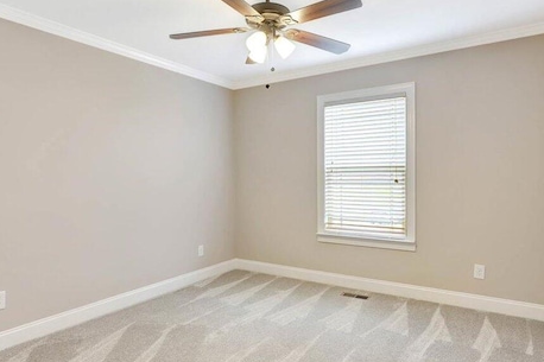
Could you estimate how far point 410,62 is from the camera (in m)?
3.60

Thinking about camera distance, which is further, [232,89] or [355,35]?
[232,89]

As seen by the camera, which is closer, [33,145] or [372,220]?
[33,145]

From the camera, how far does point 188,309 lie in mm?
3338

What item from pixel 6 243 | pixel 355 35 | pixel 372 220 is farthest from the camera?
pixel 372 220

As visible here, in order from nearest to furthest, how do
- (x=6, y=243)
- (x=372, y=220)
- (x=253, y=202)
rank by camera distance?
(x=6, y=243)
(x=372, y=220)
(x=253, y=202)

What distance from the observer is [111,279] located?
10.9 feet

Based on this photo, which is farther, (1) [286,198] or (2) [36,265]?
(1) [286,198]

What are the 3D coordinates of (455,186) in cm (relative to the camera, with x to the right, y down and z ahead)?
(171, 6, 340)

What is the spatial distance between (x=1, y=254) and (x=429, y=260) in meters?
3.62

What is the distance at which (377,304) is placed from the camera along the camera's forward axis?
346 cm

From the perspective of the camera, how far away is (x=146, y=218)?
3.67 meters

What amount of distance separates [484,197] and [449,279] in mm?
834

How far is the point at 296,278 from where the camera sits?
4.32m

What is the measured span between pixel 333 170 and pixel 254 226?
1.28 meters

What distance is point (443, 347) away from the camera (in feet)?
8.54

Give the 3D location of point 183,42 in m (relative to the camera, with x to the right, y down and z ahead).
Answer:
(-0.80, -1.26, 3.27)

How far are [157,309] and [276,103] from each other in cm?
266

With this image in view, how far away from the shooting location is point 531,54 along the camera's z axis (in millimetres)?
3042

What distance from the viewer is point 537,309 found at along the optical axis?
3.04m

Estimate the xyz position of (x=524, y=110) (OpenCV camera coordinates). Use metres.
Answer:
(2.13, -0.59, 3.08)

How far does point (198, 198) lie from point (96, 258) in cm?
135

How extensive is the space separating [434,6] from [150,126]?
274cm
